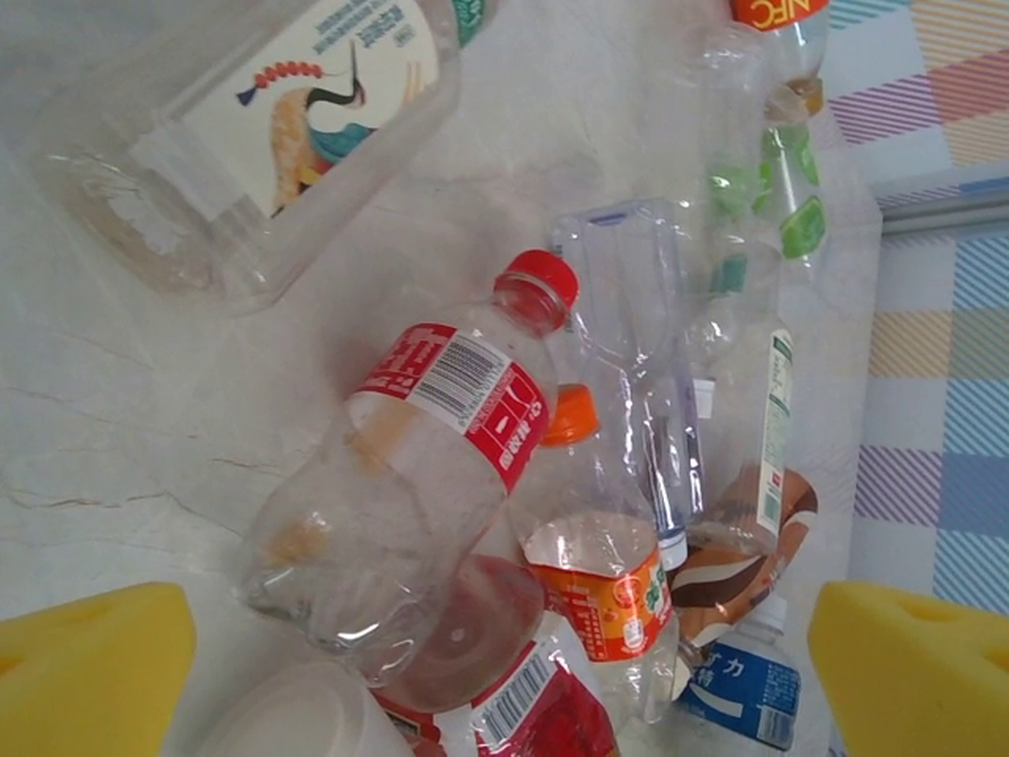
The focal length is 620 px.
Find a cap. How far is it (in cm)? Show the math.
Position in the image: (576, 421)
Opposite edges: (569, 385), (569, 443)
Size in the image = 443 - 385 = 58 px
True size ≈ 2.4 cm
Depth = focal length * true size / size in the image = 620 * 2.4 / 58 = 25.7 cm
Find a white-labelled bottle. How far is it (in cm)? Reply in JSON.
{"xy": [215, 153], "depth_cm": 12.6}
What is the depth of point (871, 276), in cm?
73.9
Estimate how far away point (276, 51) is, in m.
0.136
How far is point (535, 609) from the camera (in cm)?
20.7
